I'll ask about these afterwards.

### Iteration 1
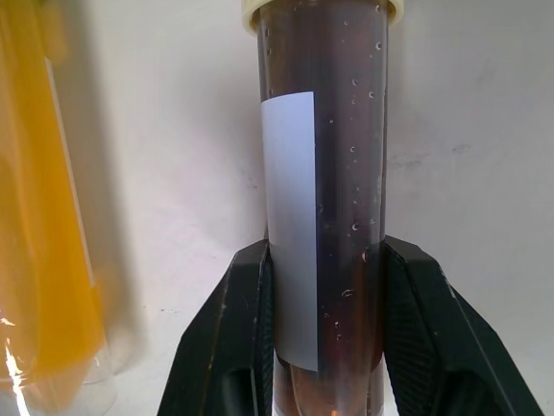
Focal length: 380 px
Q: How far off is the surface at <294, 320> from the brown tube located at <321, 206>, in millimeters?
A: 25 millimetres.
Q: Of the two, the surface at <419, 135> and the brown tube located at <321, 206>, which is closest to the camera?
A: The brown tube located at <321, 206>.
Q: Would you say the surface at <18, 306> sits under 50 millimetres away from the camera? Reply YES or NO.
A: NO.

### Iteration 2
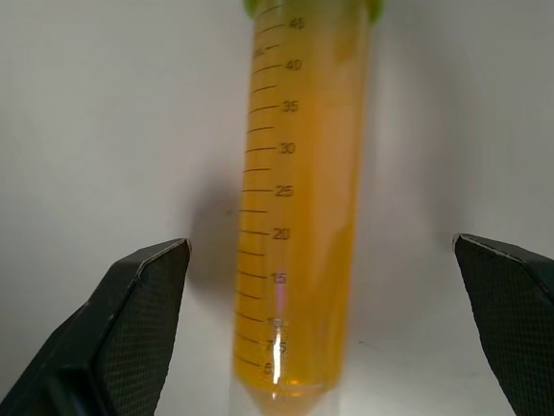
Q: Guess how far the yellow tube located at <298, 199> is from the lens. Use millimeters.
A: 88 millimetres.
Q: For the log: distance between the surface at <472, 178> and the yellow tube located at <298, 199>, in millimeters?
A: 53 millimetres.
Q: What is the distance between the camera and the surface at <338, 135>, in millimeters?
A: 91 millimetres.
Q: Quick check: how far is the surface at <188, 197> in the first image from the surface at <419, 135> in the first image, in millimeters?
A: 64 millimetres.
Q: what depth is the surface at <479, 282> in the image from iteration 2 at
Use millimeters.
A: 86 millimetres.
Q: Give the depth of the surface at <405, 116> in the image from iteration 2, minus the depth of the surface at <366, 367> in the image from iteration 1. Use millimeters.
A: 25 millimetres.
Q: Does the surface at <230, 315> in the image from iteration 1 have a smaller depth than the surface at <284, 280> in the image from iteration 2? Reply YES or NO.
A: YES.
